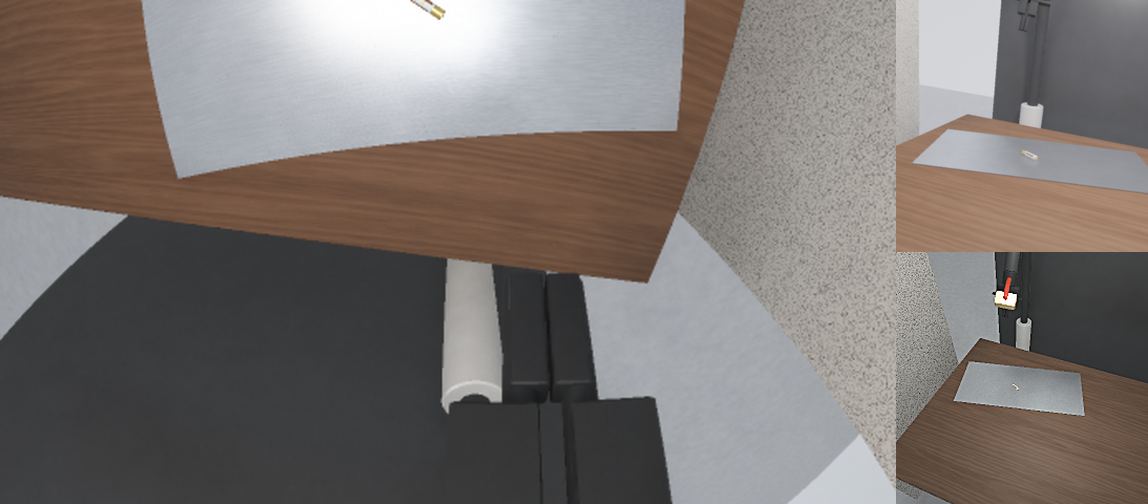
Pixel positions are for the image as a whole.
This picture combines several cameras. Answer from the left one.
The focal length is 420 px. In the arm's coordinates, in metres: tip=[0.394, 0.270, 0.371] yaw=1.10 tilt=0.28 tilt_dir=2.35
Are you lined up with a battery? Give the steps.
Battery: pixel (420, 2)
Going straight down, the gripper lands at: (488, 100)
Gap right in the image: about -0.056 m
Gap up in the image: about 0.092 m
Image right, in the arm's axes = (cos(yaw), sin(yaw)) = (cos(1.10), sin(1.10)) = (0.454, 0.891)
Image up, in the arm's axes = (-sin(yaw), cos(yaw)) = (-0.891, 0.454)
Move = gap right * image right + gap up * image up = -0.056 * (0.454, 0.891) + 0.092 * (-0.891, 0.454) = (-0.107, -0.008) m
New position = tip + move = (0.394, 0.270) + (-0.107, -0.008) = (0.287, 0.262) m
Distance to move = sqrt((-0.107)^2 + (-0.008)^2) = 0.107 m
Lined up (within 0.02 m)? 0.107 >= 0.02, so no
